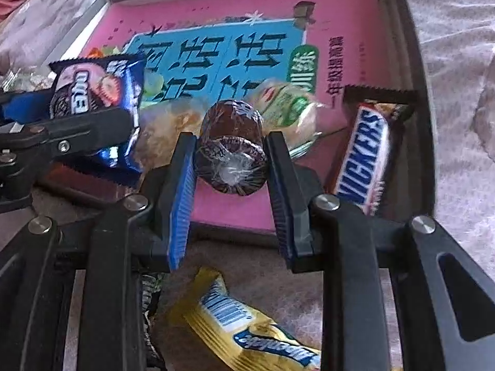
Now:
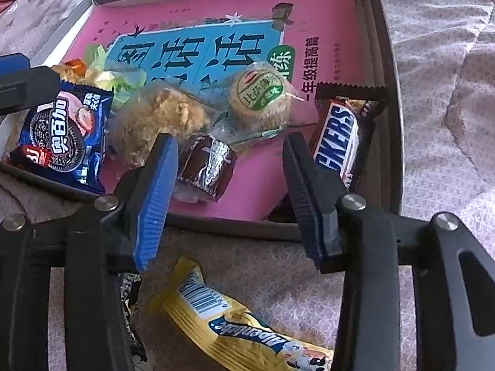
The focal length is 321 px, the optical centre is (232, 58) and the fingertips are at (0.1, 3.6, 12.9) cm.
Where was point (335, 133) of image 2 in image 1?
[365, 139]
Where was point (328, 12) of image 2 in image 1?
[351, 11]
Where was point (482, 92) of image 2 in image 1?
out of view
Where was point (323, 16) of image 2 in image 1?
[346, 15]
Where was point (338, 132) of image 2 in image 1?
[369, 138]
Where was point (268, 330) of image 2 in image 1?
[295, 343]
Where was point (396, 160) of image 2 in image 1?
[429, 166]
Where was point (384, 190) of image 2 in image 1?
[414, 197]
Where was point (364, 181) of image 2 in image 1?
[395, 188]
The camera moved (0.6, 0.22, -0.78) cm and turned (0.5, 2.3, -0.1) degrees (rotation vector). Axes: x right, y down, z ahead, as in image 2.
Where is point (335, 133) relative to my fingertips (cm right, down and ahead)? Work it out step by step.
Match in image 1: (365, 139)
Lens distortion: too large to triangulate
Estimated depth ~ 14.1 cm
Right of the camera ~ 4.8 cm
Down from the camera ~ 3.5 cm
From the fingertips = (right, down, depth) - fingertips = (4.8, 3.5, 14.1) - (0.1, 3.6, 12.9) = (4.7, -0.1, 1.2) cm
Between the fingers? maybe
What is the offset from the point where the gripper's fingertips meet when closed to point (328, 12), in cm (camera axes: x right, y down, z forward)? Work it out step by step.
Match in image 1: (351, 11)
Lens distortion: small
Corrected for the turn = (351, 11) rotated by (-0.5, -2.3, 0.1) degrees = (336, 15)
Disparity in x = 336 - 328 = 8 px, too small to triangulate
Estimated depth ~ 24.0 cm
Right of the camera ~ 7.5 cm
Down from the camera ~ -3.6 cm
From the fingertips = (right, down, depth) - fingertips = (7.5, -3.6, 24.0) - (0.1, 3.6, 12.9) = (7.4, -7.2, 11.1) cm
Between the fingers? no
